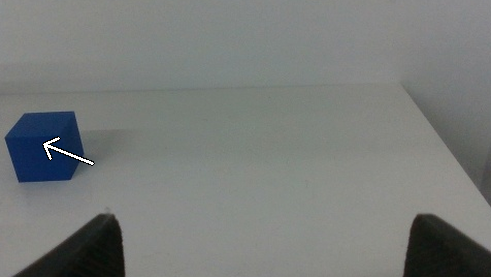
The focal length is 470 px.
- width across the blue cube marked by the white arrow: 7.0 centimetres
